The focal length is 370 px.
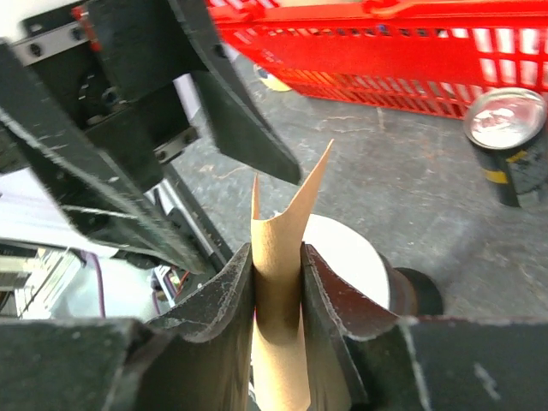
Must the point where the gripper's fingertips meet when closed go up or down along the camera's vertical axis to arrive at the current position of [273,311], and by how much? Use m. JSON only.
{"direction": "down", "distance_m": 0.019}

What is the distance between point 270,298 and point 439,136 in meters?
0.412

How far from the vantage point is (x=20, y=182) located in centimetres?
47.9

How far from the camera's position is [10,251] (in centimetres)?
94.7

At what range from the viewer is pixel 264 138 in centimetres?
19.2

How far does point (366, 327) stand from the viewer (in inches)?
2.73

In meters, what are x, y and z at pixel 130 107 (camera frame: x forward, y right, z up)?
(0.198, -0.076, 0.052)

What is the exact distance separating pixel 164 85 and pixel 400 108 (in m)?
0.365

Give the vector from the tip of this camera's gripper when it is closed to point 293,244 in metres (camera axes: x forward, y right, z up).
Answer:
(-0.024, 0.005, 0.005)

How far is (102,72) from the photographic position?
0.621ft

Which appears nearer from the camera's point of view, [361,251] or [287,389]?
[287,389]

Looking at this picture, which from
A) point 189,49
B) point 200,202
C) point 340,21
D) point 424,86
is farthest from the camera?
point 200,202

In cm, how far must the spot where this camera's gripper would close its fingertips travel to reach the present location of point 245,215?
47.1

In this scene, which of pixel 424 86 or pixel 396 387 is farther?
pixel 424 86

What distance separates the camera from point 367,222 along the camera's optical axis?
0.484 m

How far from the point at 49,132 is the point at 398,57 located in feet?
1.005

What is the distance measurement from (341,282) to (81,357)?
7.7cm

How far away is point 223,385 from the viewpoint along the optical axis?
0.063 metres

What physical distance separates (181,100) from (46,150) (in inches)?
3.82

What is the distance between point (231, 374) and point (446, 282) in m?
0.394

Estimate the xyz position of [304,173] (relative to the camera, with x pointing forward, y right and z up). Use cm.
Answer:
(56.7, 4.7, 4.9)

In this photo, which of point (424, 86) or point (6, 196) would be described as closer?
point (424, 86)

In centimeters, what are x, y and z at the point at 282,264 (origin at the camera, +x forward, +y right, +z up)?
(12.4, 0.3, -2.0)

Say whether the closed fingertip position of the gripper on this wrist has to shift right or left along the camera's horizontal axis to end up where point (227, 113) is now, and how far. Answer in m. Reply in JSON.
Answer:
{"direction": "left", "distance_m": 0.026}

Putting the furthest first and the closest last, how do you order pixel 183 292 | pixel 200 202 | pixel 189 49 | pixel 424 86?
pixel 200 202
pixel 183 292
pixel 424 86
pixel 189 49

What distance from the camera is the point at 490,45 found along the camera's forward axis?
0.892 ft

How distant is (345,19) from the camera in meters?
0.294
